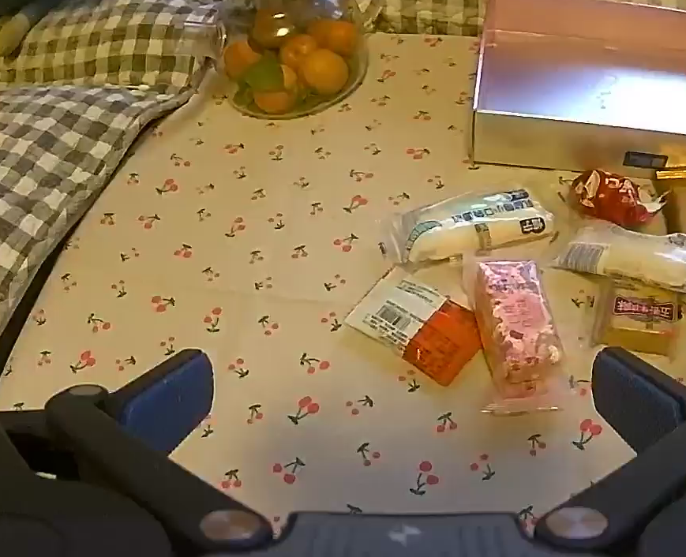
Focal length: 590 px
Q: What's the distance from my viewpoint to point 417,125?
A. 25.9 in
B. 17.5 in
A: B
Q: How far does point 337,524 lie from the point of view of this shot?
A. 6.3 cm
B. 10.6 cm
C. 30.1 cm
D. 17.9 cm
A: A
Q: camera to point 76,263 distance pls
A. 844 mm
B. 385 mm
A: B
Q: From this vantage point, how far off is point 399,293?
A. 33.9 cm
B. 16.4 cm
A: A
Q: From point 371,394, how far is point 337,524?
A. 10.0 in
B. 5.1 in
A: A
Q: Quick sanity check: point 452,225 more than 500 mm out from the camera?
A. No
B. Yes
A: A
